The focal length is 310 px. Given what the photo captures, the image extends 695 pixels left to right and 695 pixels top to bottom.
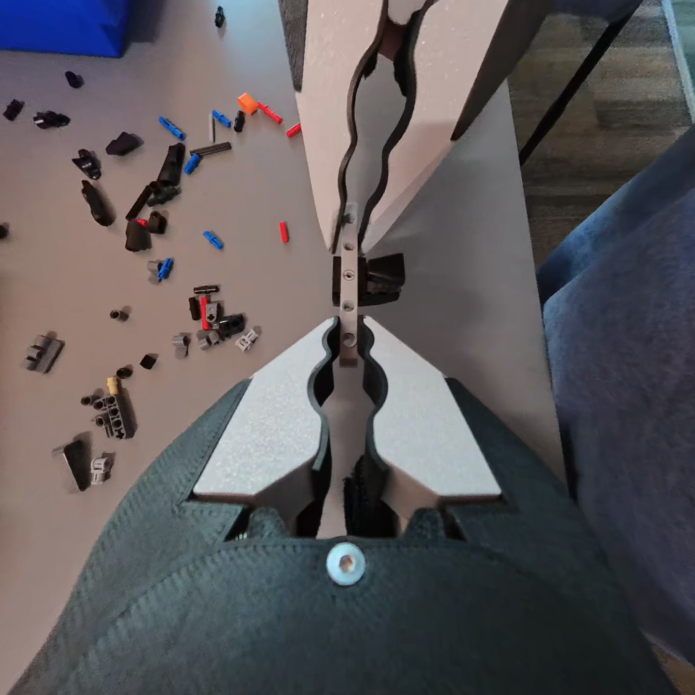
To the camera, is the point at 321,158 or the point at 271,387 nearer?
the point at 271,387

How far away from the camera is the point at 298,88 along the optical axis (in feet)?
0.383

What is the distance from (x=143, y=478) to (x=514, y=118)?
1926 millimetres

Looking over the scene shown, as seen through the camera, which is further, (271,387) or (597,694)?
(271,387)

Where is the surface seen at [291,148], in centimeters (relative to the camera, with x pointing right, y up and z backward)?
(-4.5, 15.8, -24.6)

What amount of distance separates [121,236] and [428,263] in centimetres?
23.1

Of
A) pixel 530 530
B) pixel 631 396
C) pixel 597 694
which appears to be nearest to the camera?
pixel 597 694

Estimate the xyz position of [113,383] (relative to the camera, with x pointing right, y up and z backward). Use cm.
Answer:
(-15.7, -2.4, -20.5)

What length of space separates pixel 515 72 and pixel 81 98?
194.3cm

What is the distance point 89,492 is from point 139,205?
0.667 ft

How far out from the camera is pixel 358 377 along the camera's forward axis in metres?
0.212

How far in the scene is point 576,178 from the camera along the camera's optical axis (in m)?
1.386

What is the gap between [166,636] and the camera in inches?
1.63

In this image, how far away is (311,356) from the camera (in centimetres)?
10.5

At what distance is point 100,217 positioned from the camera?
8.75 inches

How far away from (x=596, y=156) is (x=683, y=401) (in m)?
1.847

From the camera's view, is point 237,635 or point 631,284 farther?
point 631,284

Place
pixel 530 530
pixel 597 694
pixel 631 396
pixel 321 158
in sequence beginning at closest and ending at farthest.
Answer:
1. pixel 597 694
2. pixel 530 530
3. pixel 321 158
4. pixel 631 396

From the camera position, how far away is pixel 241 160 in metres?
0.244

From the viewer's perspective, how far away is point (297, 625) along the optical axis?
0.042 metres

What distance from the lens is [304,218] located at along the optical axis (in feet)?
0.771

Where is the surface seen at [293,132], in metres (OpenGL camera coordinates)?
(-0.043, 0.169, -0.244)

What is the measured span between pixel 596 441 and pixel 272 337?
21.2 centimetres
